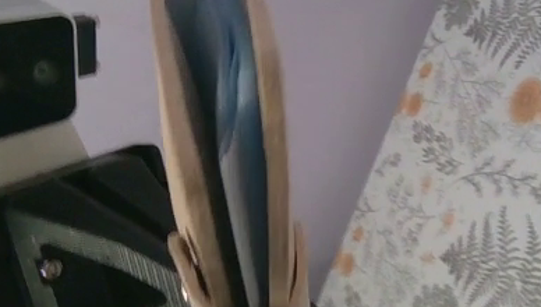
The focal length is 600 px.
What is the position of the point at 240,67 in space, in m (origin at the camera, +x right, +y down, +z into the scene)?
(-0.005, -0.014, 0.099)

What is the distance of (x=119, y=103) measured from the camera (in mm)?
661

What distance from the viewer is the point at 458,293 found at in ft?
1.67

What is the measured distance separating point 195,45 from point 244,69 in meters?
0.01

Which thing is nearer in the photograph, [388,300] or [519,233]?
[519,233]

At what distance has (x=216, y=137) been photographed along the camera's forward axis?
101 mm

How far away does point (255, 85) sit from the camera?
0.10 m

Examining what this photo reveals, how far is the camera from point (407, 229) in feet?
1.99

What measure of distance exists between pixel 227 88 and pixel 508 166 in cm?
44.6

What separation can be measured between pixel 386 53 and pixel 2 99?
564 millimetres

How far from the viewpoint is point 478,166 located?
1.730 feet

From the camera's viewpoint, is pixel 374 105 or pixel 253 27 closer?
pixel 253 27

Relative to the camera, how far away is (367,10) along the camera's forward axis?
0.69 m

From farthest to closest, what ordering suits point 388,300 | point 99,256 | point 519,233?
point 388,300
point 519,233
point 99,256

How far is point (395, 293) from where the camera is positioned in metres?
0.60

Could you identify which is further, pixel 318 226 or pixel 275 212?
pixel 318 226

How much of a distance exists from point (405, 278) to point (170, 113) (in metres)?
0.53

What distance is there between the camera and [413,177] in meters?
0.62

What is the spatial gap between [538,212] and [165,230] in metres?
0.35

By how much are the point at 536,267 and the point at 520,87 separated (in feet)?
0.53

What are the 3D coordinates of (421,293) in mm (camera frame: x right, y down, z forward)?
(145, 134, 557)

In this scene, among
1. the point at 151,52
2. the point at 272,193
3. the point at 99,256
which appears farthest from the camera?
the point at 151,52

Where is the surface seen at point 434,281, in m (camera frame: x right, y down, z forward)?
(0.154, 0.119, 0.544)
